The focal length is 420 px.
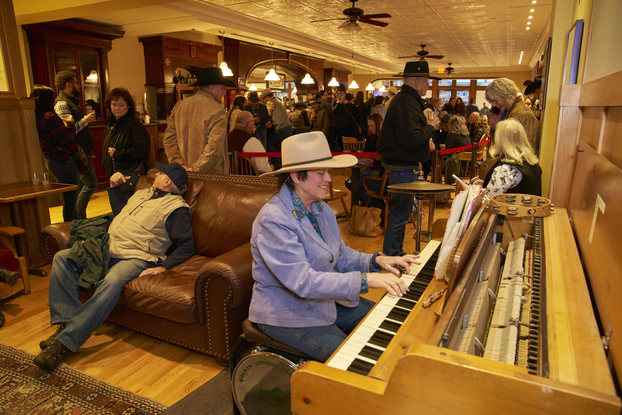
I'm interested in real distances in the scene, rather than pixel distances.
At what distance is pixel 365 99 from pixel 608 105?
18.2 metres

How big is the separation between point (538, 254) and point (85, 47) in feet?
24.6

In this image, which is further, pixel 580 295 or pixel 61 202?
pixel 61 202

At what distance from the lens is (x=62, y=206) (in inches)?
243

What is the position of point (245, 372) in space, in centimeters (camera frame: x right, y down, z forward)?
(-26, 66, 169)

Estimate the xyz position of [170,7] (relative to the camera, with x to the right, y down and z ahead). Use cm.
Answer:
(-201, -286, 604)

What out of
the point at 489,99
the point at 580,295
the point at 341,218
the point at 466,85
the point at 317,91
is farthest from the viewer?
the point at 466,85

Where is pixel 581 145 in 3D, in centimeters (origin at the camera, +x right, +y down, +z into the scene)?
(131, -30, 205)

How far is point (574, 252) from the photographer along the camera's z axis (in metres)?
1.36

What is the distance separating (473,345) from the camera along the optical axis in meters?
1.04

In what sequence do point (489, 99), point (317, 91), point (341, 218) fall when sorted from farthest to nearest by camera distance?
point (317, 91), point (341, 218), point (489, 99)

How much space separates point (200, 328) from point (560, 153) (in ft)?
7.38

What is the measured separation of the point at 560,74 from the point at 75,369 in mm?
3915

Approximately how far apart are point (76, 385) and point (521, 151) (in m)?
2.87

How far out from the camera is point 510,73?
1859cm

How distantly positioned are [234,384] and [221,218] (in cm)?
128

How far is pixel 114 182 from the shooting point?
2.92 metres

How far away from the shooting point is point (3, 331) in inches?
110

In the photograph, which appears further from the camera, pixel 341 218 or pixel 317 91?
pixel 317 91

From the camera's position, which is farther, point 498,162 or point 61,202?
point 61,202

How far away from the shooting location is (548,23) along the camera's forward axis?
805 cm

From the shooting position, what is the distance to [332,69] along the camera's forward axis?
14.4 metres

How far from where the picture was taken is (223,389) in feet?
7.16
